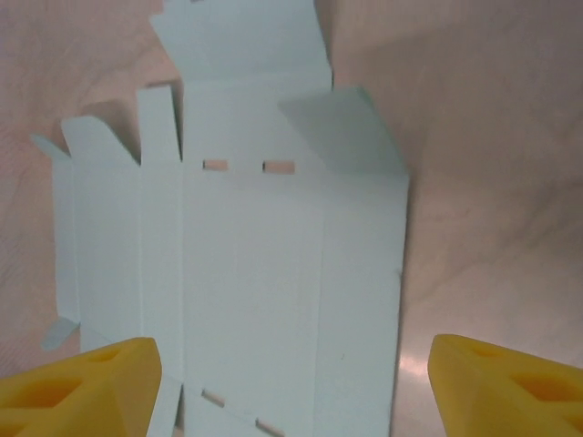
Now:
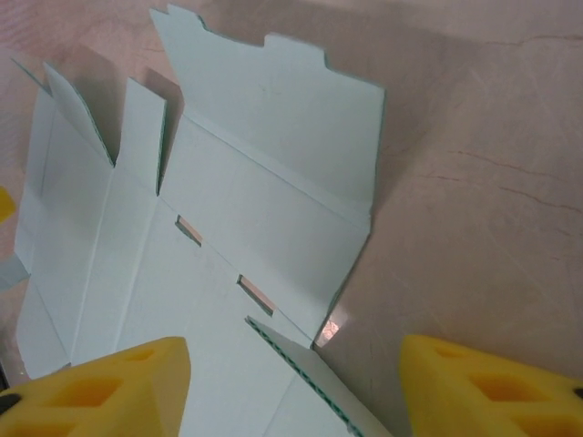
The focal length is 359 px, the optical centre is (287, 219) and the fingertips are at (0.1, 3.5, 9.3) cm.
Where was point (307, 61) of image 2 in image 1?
out of view
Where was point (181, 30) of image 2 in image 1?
[173, 15]
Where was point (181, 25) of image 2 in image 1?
[173, 11]
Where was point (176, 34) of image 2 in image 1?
[169, 22]
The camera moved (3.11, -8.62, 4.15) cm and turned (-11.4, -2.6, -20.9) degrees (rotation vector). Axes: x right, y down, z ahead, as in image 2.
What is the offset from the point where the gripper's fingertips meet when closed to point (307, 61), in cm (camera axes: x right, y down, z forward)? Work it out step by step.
In image 1: out of view, so can't triangulate
Estimated depth ≈ 8.6 cm
Right of the camera = (x - centre x) · depth / focal length = (307 - 287) · 8.6 / 359 = 0.5 cm
Down from the camera = (y - centre y) · depth / focal length = (61 - 219) · 8.6 / 359 = -3.8 cm
From the fingertips = (right, down, depth) - fingertips = (0.5, -3.8, 8.6) - (0.1, 3.5, 9.3) = (0.4, -7.3, -0.7) cm
Is that point where the fingertips would close? no
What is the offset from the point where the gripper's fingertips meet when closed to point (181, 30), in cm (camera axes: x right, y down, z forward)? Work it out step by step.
In image 1: (173, 15)
Lens distortion: small
With the camera's turn undone = (173, 15) rotated by (11.4, 2.6, 20.9) degrees = (280, -120)
Shift in y = -120 - 30 = -150 px
Pixels from centre = -120 - 219 = -339 px
Depth = (focal length · move down - pixels from centre · move ahead) / shift = (359 · (-8.62) - (-339) · 4.15) / (-150) = (-3094.58 - (-1406.85)) / (-150) = -1687.73 / (-150) = 11.3 cm
Right of the camera = (x - centre x) · depth / focal length = (181 - 287) · 11.3 / 359 = -3.3 cm
Down from the camera = (y - centre y) · depth / focal length = (30 - 219) · 11.3 / 359 = -5.9 cm
From the fingertips = (right, down, depth) - fingertips = (-3.3, -5.9, 11.3) - (0.1, 3.5, 9.3) = (-3.4, -9.4, 2.0) cm
Is that point where the fingertips would close? no
